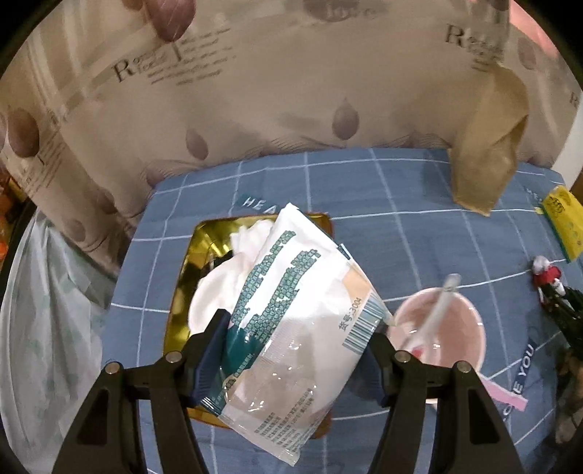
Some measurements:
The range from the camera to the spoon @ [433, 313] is 0.16 meters.
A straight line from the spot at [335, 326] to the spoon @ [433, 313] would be 0.13 meters long.
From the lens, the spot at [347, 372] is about 0.08 meters away.
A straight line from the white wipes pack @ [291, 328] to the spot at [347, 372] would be 0.03 meters long.
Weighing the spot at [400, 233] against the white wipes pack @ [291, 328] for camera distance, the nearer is the white wipes pack @ [291, 328].
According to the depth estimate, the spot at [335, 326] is 0.09 meters from the camera.
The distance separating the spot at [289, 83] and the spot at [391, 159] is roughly 0.22 meters.
